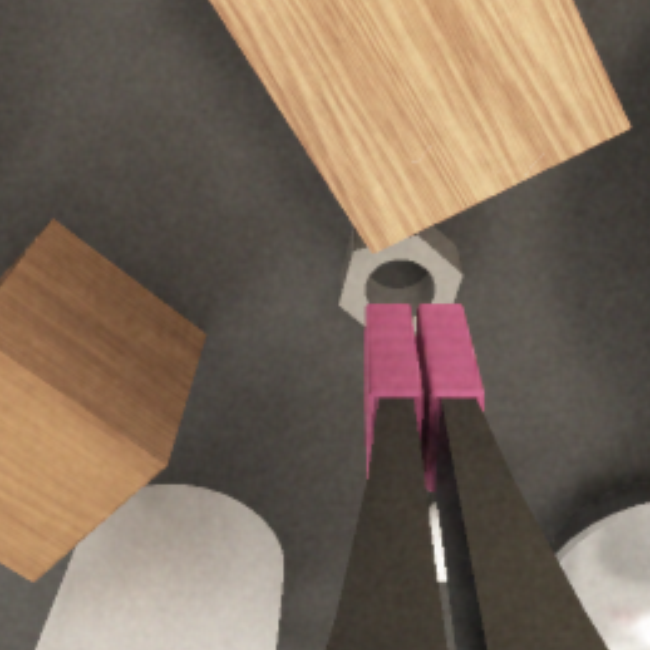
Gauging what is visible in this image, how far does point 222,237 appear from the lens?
243 millimetres

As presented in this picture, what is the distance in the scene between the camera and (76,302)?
0.226 metres

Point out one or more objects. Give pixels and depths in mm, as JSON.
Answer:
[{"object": "nut", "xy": [420, 249], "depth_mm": 223}]

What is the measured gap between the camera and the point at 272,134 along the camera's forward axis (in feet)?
0.732

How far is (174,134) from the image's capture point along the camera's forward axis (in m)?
0.224

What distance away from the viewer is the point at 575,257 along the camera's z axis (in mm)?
242

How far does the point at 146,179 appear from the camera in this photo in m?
0.233
